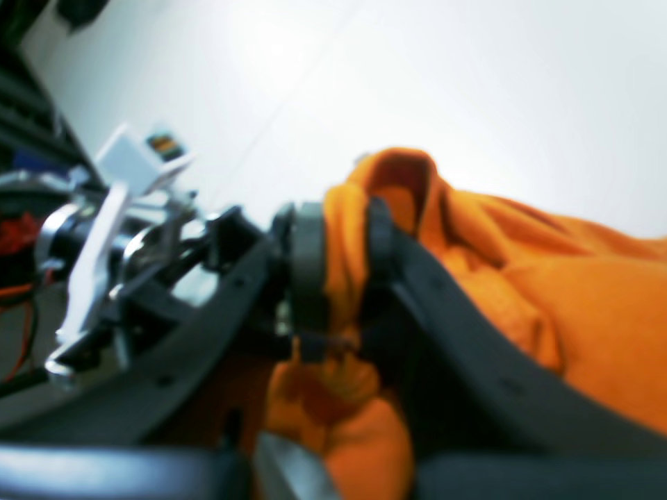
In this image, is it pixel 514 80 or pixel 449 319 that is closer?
pixel 449 319

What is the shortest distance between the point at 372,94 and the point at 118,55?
16.71 inches

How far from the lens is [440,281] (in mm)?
80

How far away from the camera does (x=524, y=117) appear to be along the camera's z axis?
21.8cm

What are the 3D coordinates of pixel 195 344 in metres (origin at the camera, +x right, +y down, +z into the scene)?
(-0.024, 0.017, 0.067)

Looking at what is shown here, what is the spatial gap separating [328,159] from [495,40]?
0.132 metres

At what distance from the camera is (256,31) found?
1.216 feet

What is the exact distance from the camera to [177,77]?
420 millimetres

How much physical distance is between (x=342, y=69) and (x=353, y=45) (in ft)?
0.070

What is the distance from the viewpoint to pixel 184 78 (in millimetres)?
412

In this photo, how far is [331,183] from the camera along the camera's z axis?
0.888ft

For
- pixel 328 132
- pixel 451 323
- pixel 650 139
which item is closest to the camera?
pixel 451 323

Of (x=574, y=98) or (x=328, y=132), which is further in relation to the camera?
(x=328, y=132)

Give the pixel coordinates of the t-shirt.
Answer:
(618, 334)

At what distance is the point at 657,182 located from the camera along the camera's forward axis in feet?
0.585

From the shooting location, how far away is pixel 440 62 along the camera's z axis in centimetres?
25.6

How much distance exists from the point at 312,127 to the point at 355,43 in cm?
7.6

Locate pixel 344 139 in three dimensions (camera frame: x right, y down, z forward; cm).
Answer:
(0.8, -8.0, 27.7)
